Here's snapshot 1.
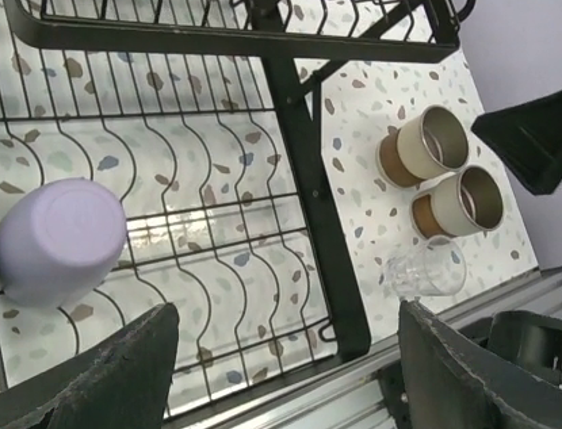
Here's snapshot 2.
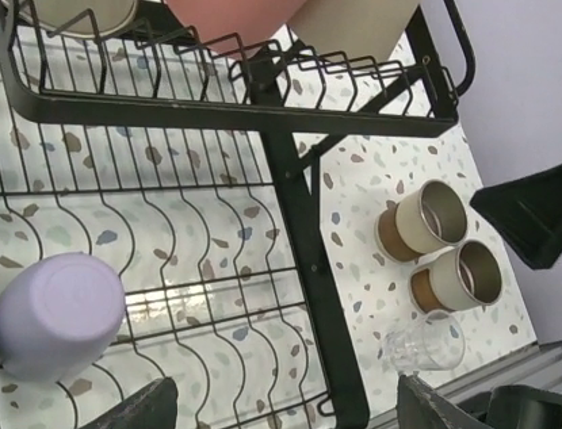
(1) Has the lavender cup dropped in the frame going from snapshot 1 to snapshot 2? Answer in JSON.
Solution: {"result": "yes"}
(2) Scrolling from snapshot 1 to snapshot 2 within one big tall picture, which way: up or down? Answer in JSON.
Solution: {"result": "up"}
